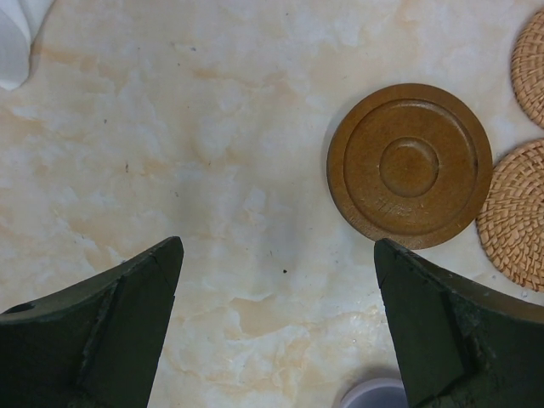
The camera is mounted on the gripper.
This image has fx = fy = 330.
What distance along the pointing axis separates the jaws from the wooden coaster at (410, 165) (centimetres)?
around 8.4 cm
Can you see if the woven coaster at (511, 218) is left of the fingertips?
no
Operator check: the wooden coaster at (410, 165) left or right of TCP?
right
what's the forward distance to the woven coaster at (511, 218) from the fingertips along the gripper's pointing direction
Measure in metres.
around 0.058 m
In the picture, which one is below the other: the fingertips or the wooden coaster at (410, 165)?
the fingertips
